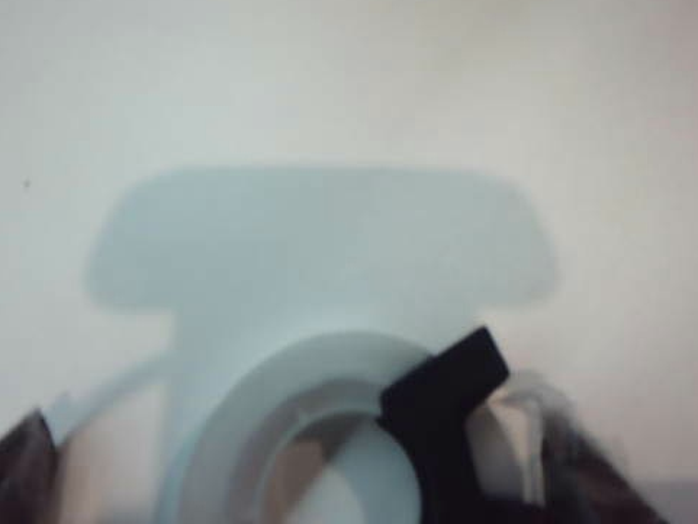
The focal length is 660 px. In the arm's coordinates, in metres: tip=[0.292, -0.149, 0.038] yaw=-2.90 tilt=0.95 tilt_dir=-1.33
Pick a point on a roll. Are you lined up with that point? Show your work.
Roll: pixel (318, 439)
Where the gripper would land if it went straight down: (296, 444)
Error right in the picture ≈ 0.002 m
Error up in the picture ≈ 0.001 m
Picture right, in the arm's axes = (cos(yaw), sin(yaw)) = (cos(-2.90), sin(-2.90)) = (-0.971, -0.239)
Picture up, in the arm's axes = (-sin(yaw), cos(yaw)) = (0.239, -0.971)
Move = error right × picture right + error up × picture up = 0.002 × (-0.971, -0.239) + 0.001 × (0.239, -0.971) = (-0.002, -0.001) m
Goal = tip + move = (0.292, -0.149) + (-0.002, -0.001) = (0.290, -0.150) m
Length of the move = √((-0.002)² + (-0.001)²) = 0.002 m
Lined up (within 0.02 m)? 0.002 < 0.02, so yes
